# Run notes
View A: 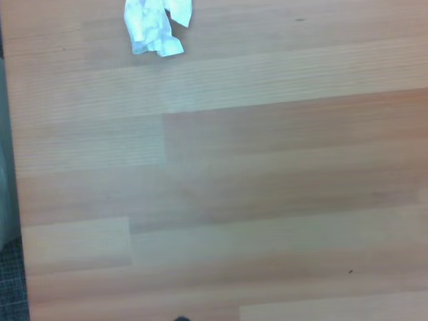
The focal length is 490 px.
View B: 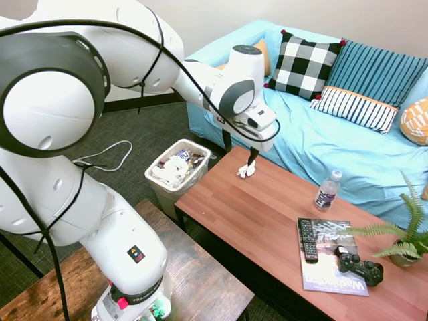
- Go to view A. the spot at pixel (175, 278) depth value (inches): 16.9
